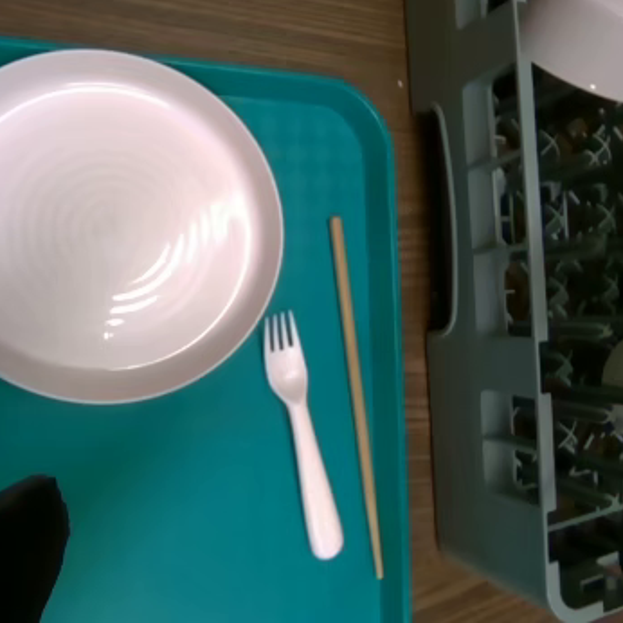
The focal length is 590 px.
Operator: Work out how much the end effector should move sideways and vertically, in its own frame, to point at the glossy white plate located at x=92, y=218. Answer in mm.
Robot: 138 millimeters to the left, then 28 millimeters down.
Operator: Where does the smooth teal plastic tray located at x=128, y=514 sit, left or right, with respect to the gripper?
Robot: Left.
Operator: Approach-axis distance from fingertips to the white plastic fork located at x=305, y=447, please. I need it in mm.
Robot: Around 212 millimeters.
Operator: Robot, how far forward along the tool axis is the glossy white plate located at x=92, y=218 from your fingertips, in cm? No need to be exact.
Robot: Around 23 centimeters.
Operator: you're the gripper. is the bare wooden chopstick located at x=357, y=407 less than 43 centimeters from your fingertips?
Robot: Yes.
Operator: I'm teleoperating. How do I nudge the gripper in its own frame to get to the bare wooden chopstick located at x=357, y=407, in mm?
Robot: 8 millimeters to the right, then 158 millimeters down, then 241 millimeters forward.
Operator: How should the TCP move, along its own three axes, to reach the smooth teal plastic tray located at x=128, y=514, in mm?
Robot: 121 millimeters to the left, then 179 millimeters down, then 170 millimeters forward.
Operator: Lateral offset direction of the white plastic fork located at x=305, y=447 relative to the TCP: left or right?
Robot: Left.
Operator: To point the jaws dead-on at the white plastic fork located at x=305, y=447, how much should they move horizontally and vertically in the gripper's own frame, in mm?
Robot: 25 millimeters to the left, then 167 millimeters down.
